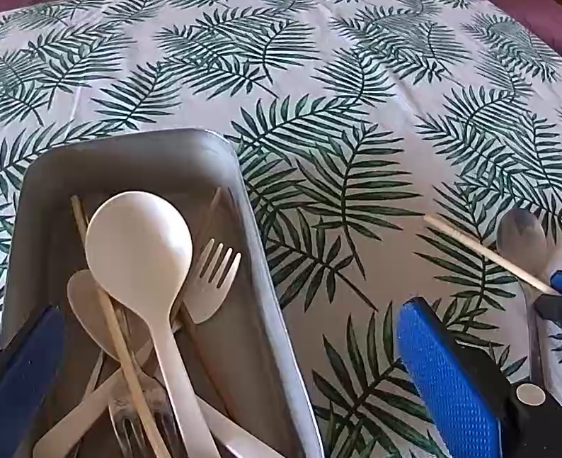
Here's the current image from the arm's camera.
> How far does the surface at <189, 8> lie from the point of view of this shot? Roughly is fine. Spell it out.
Four hundred eighty-nine millimetres
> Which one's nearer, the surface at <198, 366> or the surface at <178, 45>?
The surface at <198, 366>
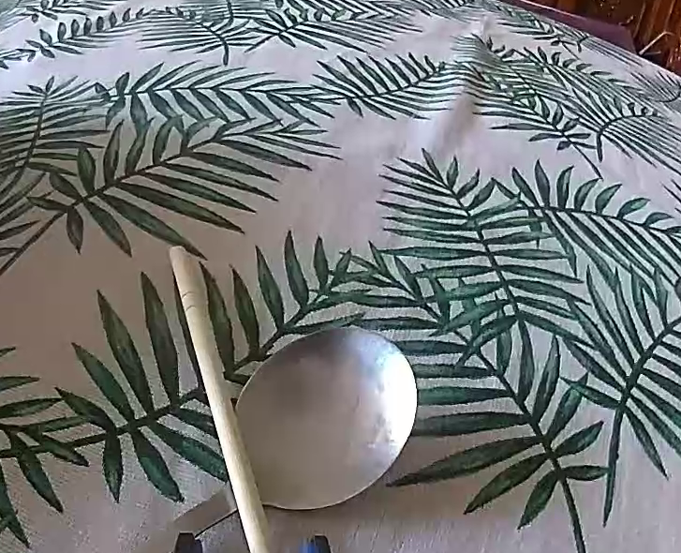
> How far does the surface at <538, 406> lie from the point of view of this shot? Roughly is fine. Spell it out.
One hundred sixty-four millimetres
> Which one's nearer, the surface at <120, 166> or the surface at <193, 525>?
The surface at <193, 525>
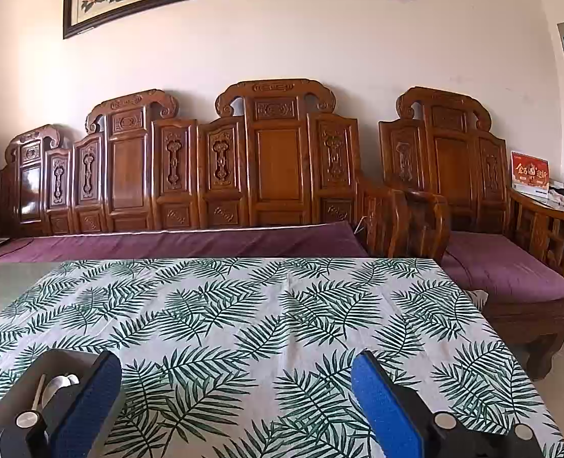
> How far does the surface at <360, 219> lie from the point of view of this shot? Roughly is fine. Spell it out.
One thousand one hundred eighty-seven millimetres
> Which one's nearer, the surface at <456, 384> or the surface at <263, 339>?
The surface at <456, 384>
